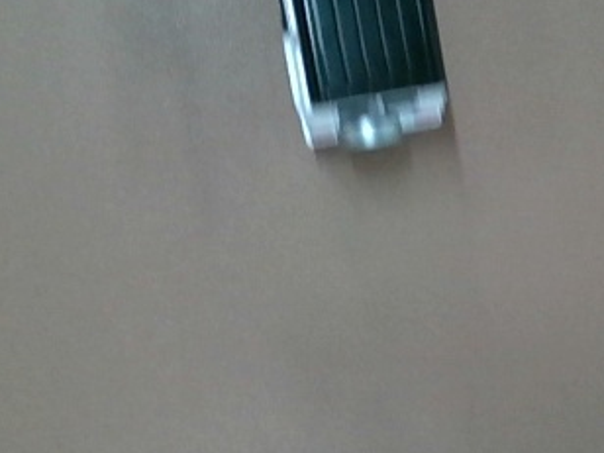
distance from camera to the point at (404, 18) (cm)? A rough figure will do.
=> About 25 cm
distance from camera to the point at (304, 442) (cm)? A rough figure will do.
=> About 29 cm
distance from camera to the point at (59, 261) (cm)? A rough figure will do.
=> About 29 cm
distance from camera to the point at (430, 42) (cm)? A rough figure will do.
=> About 25 cm
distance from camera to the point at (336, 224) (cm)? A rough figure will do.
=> About 29 cm
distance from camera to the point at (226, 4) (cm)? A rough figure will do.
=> About 28 cm
